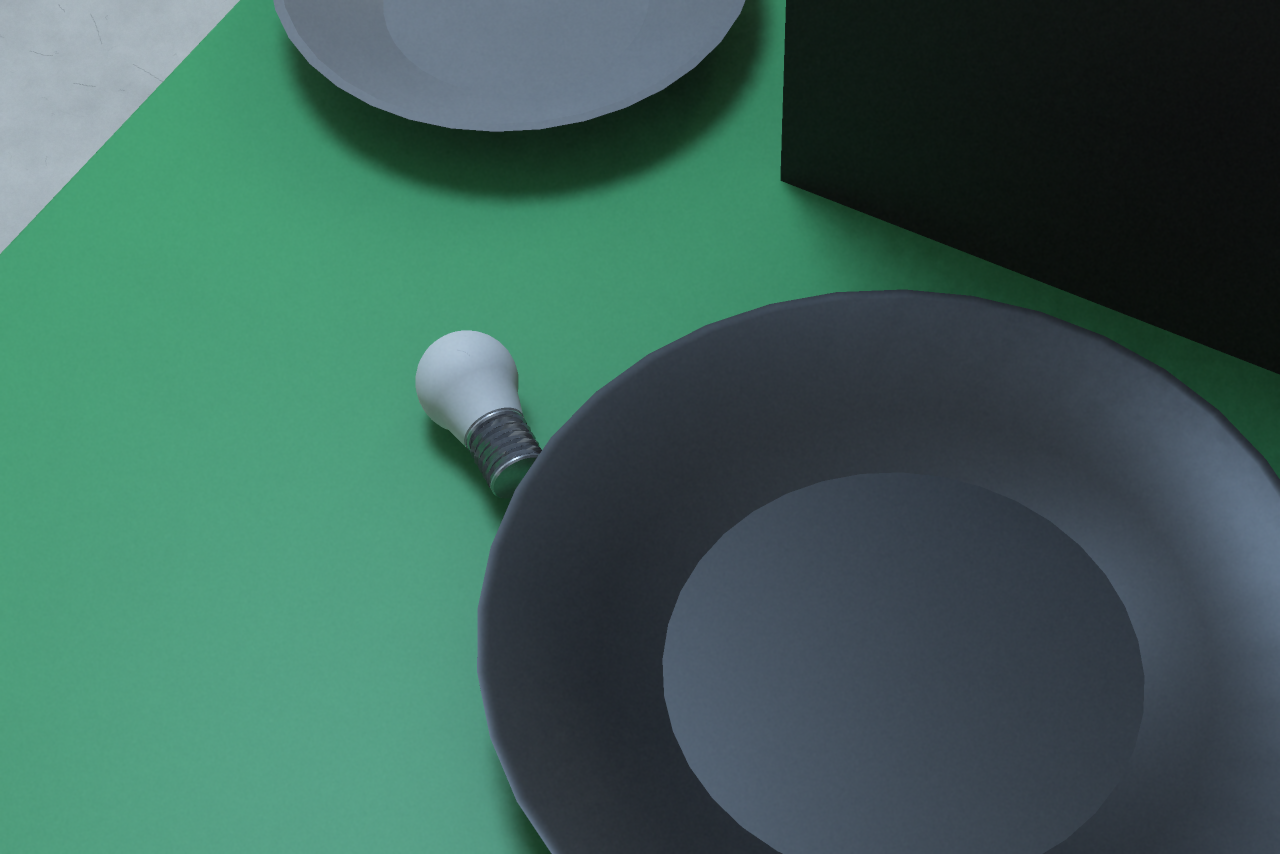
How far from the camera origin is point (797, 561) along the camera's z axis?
0.643m

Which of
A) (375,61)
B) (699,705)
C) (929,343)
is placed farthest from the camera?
(375,61)

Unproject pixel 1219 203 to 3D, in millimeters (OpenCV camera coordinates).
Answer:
(147, -57, 643)

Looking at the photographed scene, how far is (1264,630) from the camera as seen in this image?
612 millimetres

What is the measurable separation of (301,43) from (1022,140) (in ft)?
0.697

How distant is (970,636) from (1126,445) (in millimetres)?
66

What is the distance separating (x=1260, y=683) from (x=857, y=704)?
96 mm

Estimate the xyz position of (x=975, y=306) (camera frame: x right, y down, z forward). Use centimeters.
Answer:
(8.8, -3.2, 66.4)

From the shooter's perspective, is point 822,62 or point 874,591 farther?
point 822,62

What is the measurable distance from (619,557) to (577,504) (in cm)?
1.7

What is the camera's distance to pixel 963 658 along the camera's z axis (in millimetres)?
625

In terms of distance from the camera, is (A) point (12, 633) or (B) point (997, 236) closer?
(A) point (12, 633)

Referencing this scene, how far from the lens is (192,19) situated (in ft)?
5.904

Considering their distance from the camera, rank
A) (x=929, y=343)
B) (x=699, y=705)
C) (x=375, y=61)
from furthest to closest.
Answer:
(x=375, y=61)
(x=929, y=343)
(x=699, y=705)

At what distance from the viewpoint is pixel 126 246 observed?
716mm

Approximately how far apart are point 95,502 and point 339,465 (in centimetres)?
6.4

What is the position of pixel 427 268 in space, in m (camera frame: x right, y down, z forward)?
(-0.059, -0.044, 0.709)

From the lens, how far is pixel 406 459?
26.36 inches

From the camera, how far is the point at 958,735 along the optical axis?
0.612 metres

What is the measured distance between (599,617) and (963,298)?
0.131 metres

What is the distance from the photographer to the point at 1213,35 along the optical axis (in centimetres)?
60.3

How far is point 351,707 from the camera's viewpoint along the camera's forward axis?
0.625 meters
